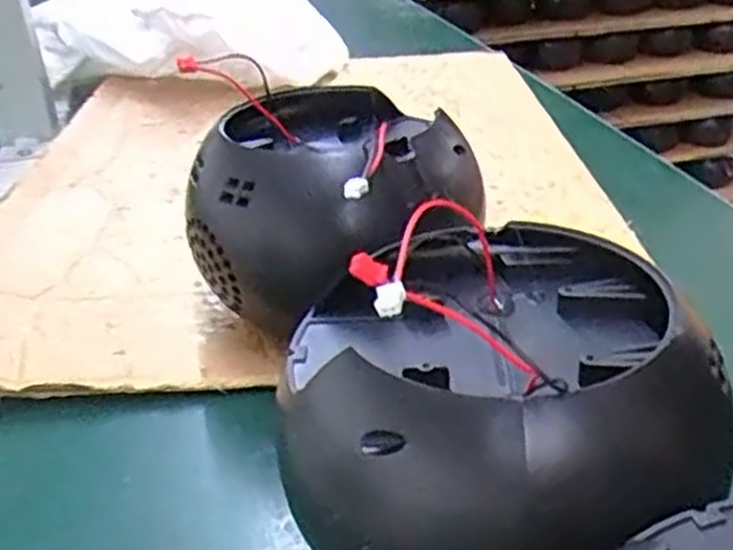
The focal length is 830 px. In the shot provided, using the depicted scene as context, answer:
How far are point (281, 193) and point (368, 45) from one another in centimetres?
76.4

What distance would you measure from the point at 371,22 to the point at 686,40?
967mm

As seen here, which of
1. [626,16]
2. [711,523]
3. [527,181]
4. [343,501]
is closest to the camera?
[711,523]

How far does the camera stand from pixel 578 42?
1.683 m

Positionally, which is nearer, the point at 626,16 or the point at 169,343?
the point at 169,343

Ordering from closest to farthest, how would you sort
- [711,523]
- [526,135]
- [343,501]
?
[711,523]
[343,501]
[526,135]

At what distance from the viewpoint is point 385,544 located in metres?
0.233

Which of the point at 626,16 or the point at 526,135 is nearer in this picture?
the point at 526,135

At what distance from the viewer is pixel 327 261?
0.348 m

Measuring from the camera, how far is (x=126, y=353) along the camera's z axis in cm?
37.5

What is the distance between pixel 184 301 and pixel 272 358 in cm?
7.0

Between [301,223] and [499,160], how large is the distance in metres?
0.248

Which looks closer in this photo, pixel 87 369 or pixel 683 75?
pixel 87 369

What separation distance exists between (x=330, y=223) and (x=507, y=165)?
233 millimetres

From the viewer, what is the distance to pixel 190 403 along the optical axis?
0.348m

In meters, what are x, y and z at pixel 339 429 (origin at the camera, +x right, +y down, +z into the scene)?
(-0.007, 0.043, 0.230)

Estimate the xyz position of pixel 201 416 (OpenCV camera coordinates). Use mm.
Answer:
(-67, 57, 342)

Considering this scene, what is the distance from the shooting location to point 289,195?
1.085ft

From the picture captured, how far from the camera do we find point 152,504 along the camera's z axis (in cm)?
30.4

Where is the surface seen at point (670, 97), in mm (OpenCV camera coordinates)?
(657, -384, 1771)

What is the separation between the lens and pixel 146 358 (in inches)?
14.57

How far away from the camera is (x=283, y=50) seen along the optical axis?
0.759 m

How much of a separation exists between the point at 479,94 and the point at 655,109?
4.098 ft
